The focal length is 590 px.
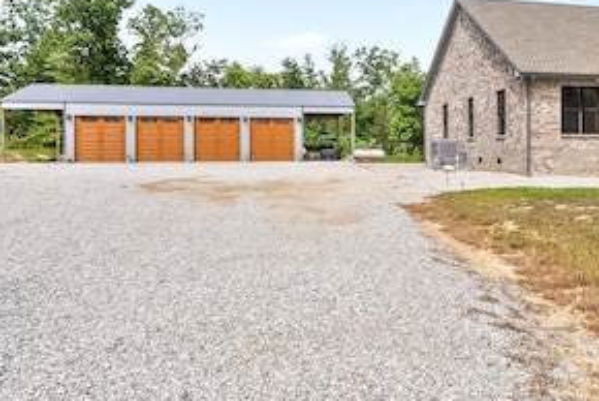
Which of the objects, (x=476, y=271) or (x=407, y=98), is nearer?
(x=476, y=271)

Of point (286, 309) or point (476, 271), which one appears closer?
point (286, 309)

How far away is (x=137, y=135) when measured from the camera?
2980 cm

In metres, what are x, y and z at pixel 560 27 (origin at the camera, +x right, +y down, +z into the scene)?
(9.67, -6.37, 20.12)

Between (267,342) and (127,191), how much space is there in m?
10.9

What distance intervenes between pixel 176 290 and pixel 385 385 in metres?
2.78

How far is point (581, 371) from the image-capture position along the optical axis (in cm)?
375

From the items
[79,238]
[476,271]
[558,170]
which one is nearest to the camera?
[476,271]

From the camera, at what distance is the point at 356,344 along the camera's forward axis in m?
4.23

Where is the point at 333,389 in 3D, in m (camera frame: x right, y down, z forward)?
(0.22, 1.09, 3.53)

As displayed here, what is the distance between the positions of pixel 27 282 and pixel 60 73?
142 feet

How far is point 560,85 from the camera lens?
17.8 m

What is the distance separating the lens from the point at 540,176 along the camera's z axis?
57.5 ft

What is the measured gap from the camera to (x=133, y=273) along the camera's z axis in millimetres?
6453

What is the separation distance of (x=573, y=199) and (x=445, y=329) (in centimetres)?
813

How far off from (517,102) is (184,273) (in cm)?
1502

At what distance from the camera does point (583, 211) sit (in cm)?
971

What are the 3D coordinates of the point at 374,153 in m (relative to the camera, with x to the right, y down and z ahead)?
(3.91, -2.38, 29.28)

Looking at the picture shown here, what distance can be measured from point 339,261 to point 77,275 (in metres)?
2.69

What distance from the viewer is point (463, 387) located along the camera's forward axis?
11.4 feet

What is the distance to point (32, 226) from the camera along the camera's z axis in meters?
9.42

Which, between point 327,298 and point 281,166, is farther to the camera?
point 281,166

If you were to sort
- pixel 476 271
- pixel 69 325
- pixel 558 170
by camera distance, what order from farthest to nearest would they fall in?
1. pixel 558 170
2. pixel 476 271
3. pixel 69 325
